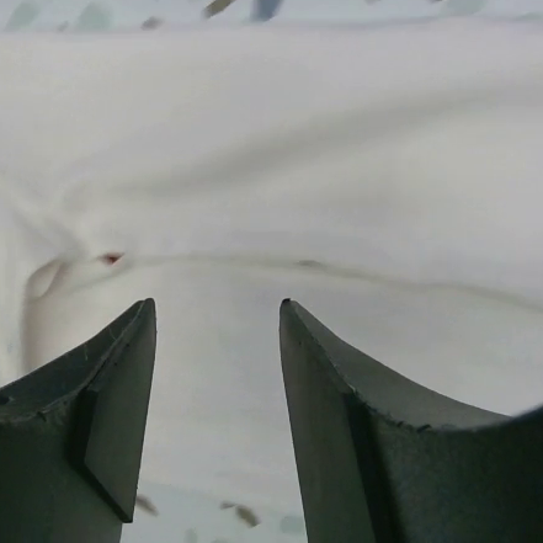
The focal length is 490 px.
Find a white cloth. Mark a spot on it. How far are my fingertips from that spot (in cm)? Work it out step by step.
Where the fingertips would meet: at (215, 313), depth ≈ 14.9 cm
White cloth: at (411, 191), depth ≈ 21.3 cm
Ahead = object depth - fingertip depth = 21.3 - 14.9 = 6.4 cm
Right of the fingertips ≈ 8.6 cm
Down from the fingertips ≈ -4.6 cm
Straight-line distance = √(ahead² + right² + down²) = √(6.4² + 8.6² + (-4.6)²) = 11.7 cm
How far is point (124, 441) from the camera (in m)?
0.104
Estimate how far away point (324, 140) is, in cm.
22.1
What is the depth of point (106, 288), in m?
0.265
